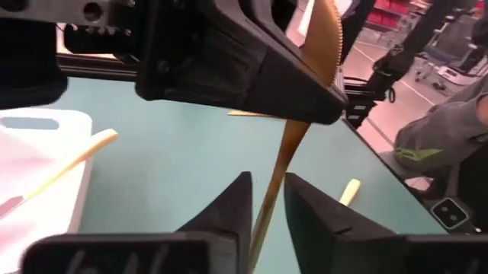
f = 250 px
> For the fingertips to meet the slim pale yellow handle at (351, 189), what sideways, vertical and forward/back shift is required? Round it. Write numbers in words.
Right seven inches; down seven inches; forward eleven inches
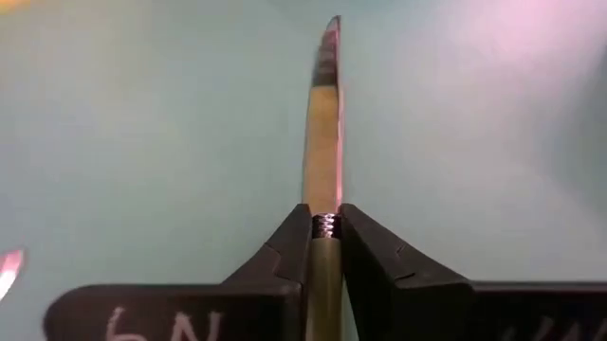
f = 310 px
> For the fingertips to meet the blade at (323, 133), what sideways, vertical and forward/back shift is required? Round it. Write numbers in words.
Left zero inches; up one inch; forward one inch
